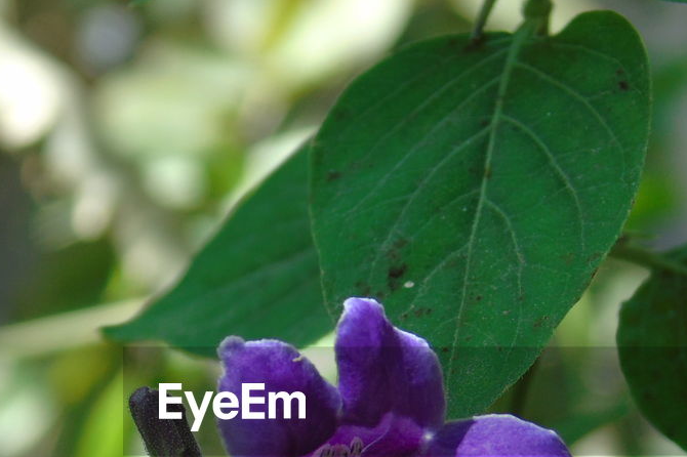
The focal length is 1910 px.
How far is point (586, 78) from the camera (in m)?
0.228
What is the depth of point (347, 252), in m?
0.213
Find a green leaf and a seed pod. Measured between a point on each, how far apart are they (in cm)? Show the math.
Green leaf: at (480, 189), depth ≈ 21.8 cm
Seed pod: at (170, 446), depth ≈ 21.1 cm
Difference in the image plane ≈ 4.5 cm
Depth difference = 21.8 − 21.1 = 0.7 cm
Distance = √(difference in the image plane² + depth difference²) = √(4.5² + 0.7²) = 4.6 cm
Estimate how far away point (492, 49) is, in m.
0.241
